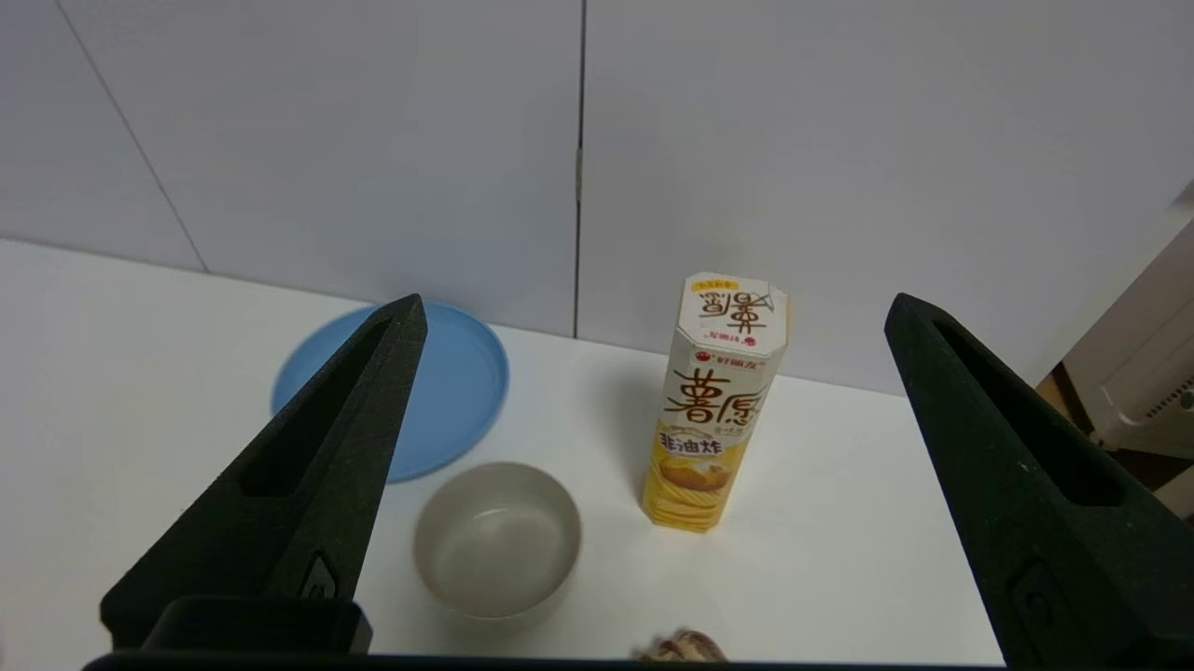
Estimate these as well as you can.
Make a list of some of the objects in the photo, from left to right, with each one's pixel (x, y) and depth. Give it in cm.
1. blue plate: [461, 383]; 56.5 cm
2. white bowl: [499, 541]; 45.6 cm
3. yellow snack box: [729, 342]; 31.9 cm
4. white appliance: [1132, 374]; 130.9 cm

